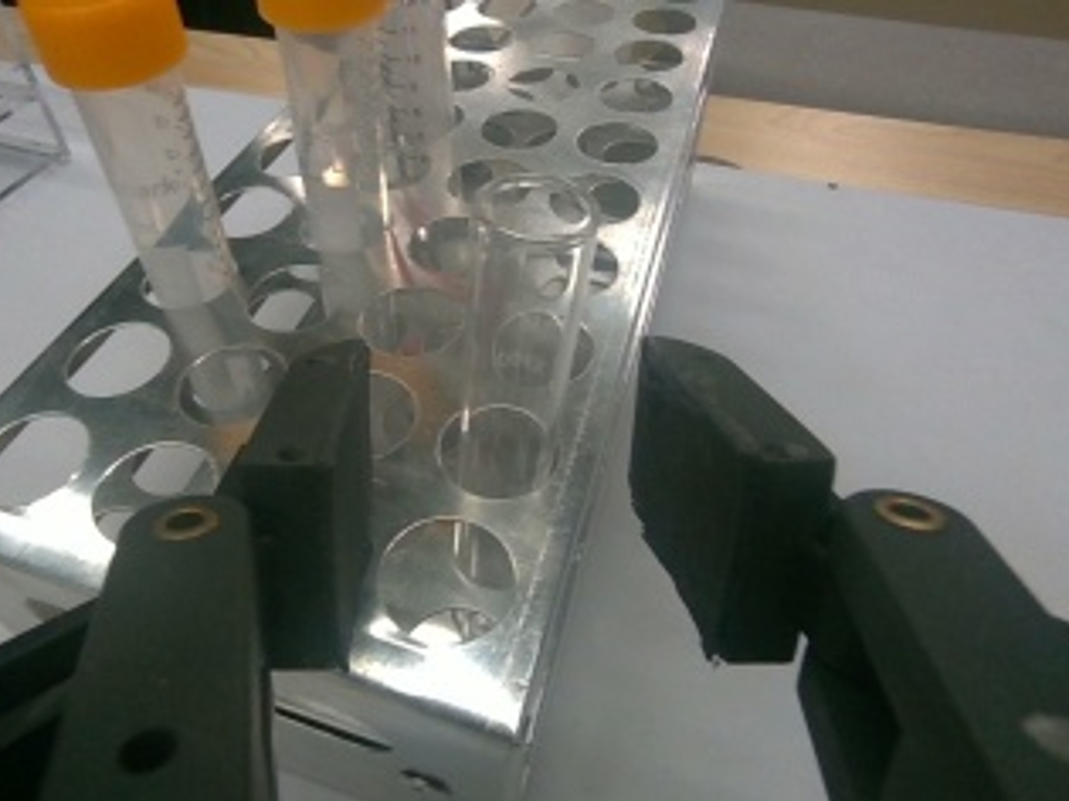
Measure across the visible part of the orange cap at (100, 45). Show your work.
Actual size ≈ 2.0 cm
Edges: (39, 45), (184, 45)
Size in pixels = 184 - 39 = 145 px
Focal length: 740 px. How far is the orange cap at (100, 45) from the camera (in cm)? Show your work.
Depth = focal length × actual size / size in pixels = 740 × 2.0 / 145 = 10.2 cm
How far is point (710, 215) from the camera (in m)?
0.277
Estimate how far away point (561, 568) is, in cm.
10.2
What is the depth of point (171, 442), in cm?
11.8
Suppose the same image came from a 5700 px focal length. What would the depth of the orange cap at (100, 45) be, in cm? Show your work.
Depth = focal length × actual size / size in pixels = 5700 × 2.0 / 145 = 78.6 cm
